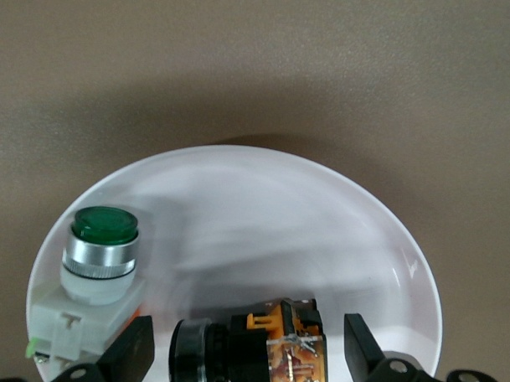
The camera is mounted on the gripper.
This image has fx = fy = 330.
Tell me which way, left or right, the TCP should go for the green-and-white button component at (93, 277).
Left.
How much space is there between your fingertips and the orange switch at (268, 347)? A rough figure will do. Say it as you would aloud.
One inch.
